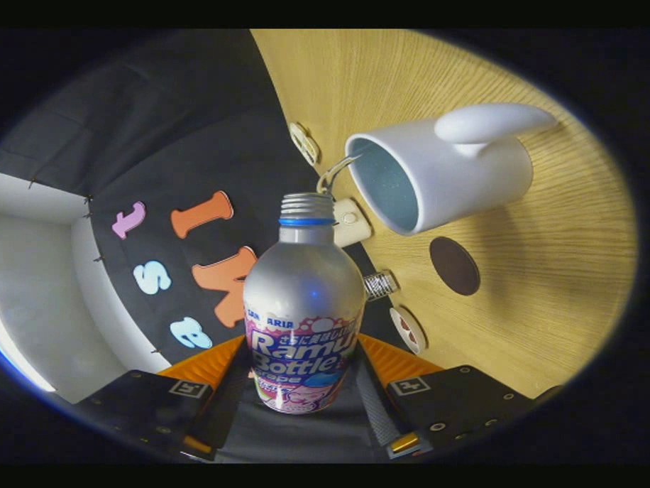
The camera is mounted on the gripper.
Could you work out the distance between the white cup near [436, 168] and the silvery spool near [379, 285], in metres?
Approximately 0.587 m
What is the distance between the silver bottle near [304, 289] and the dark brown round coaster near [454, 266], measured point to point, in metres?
Approximately 0.304 m
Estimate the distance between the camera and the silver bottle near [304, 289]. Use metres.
Approximately 0.100 m
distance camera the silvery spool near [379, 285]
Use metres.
Approximately 0.668 m
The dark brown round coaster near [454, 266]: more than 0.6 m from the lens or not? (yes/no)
No
